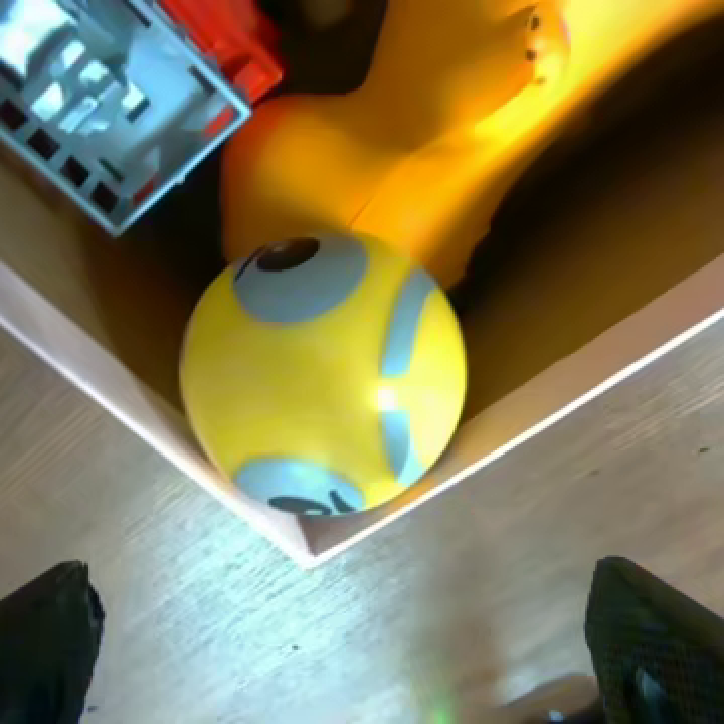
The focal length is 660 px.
If this image were a map with north pointing up, which of the yellow ball or the orange-yellow toy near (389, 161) would lie further north?
=> the orange-yellow toy
In pixel coordinates with the origin at the top-left and y increasing downward, which has the larger y value: the orange-yellow toy or the yellow ball?
=> the yellow ball
